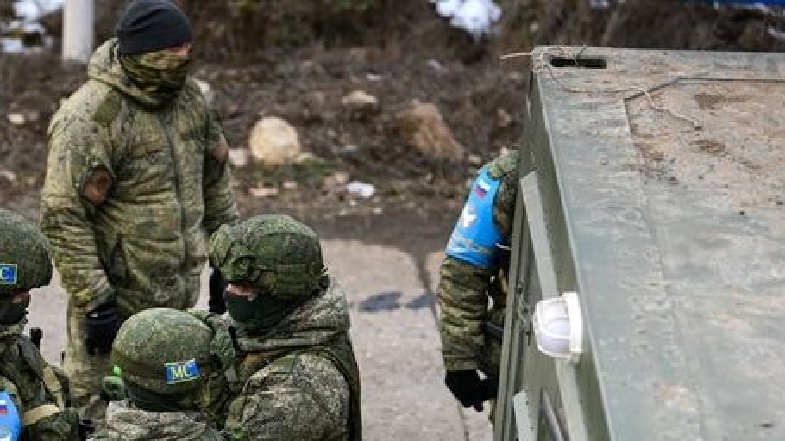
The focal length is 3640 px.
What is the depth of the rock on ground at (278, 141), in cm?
1940.6
